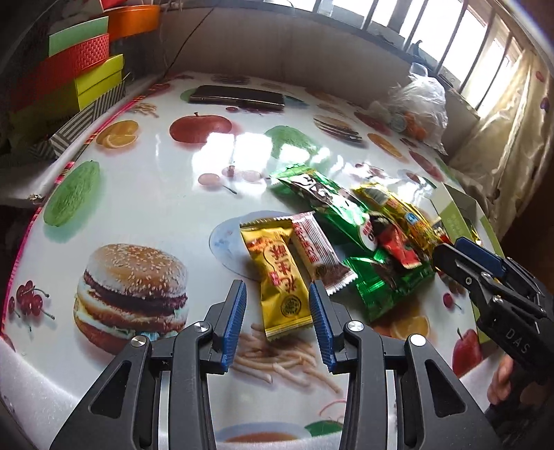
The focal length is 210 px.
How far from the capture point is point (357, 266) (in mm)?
157

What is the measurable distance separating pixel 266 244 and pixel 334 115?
1.147 feet

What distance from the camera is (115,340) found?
0.097 meters

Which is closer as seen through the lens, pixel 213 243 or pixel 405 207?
pixel 213 243

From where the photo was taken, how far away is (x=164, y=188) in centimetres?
17.2

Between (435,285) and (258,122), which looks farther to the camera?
(258,122)

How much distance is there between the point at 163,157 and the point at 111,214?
84 mm

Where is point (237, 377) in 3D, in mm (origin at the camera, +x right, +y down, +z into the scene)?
(-24, 89, 107)

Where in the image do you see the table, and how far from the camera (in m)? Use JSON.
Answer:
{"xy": [144, 193], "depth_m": 0.164}

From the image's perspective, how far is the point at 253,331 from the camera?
0.414ft

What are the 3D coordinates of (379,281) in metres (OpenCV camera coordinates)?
(0.081, 0.038, 0.151)

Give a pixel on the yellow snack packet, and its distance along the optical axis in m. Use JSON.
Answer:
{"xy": [279, 276], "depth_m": 0.131}

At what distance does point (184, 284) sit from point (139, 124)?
0.796ft

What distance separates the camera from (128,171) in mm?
174

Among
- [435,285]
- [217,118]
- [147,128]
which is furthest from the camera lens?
[217,118]

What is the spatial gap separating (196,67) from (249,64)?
0.137 m

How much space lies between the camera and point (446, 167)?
0.412m

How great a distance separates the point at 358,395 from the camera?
0.139 ft

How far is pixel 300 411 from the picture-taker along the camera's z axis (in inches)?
3.97
